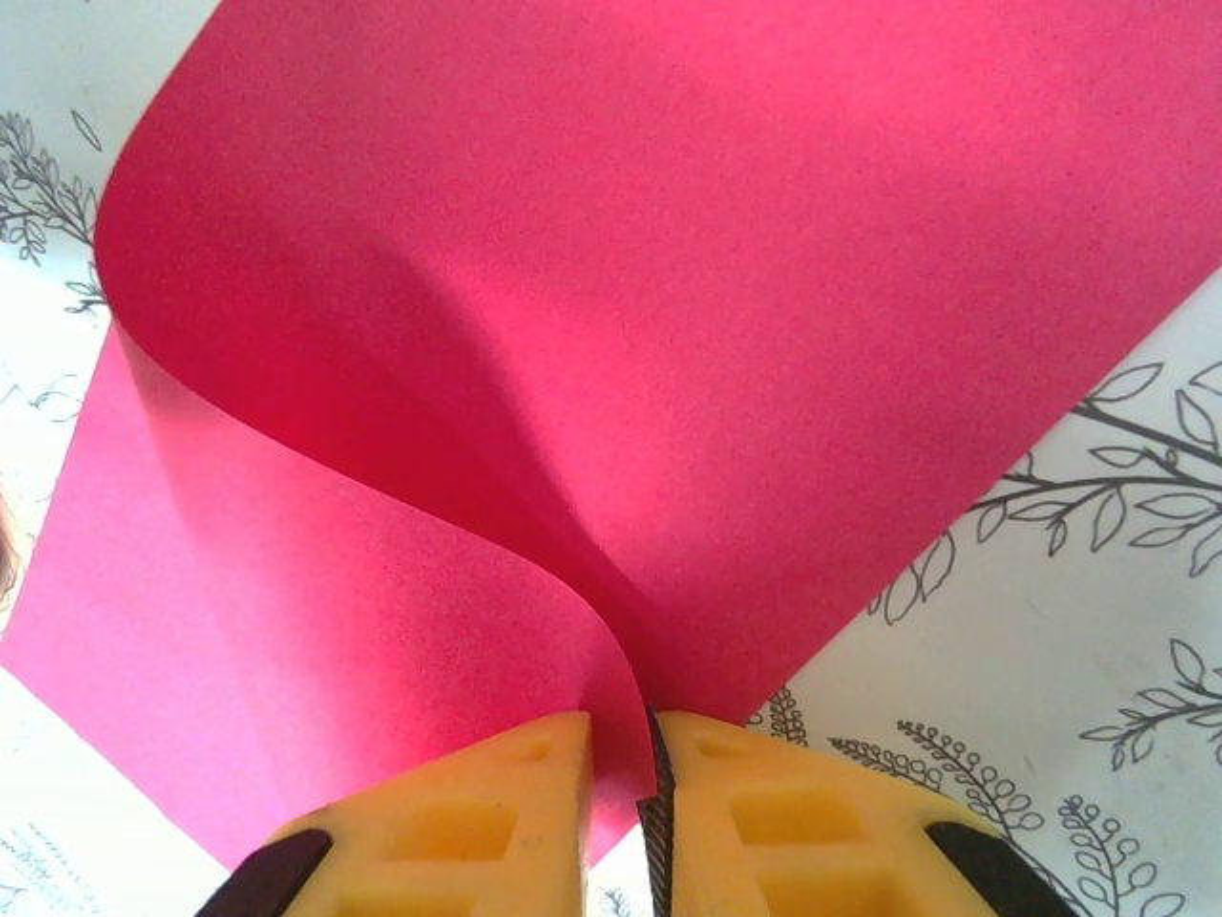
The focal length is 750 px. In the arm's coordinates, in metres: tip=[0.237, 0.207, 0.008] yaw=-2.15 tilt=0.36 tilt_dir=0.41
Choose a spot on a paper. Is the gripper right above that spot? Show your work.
Paper: at (676, 362)
Spot straight below the gripper: (626, 742)
Error right in the picture ≈ 0.007 m
Error up in the picture ≈ 0.048 m
Picture right, in the arm's axes = (cos(yaw), sin(yaw)) = (cos(-2.15), sin(-2.15)) = (-0.547, -0.837)
Picture up, in the arm's axes = (-sin(yaw), cos(yaw)) = (0.837, -0.547)
Move = error right × picture right + error up × picture up = 0.007 × (-0.547, -0.837) + 0.048 × (0.837, -0.547) = (0.036, -0.032) m
New position = tip + move = (0.237, 0.207) + (0.036, -0.032) = (0.273, 0.175) m
Length of the move = √(0.036² + (-0.032)²) = 0.048 m
Lined up (within 0.02 m)? 0.048 ≥ 0.02, so no
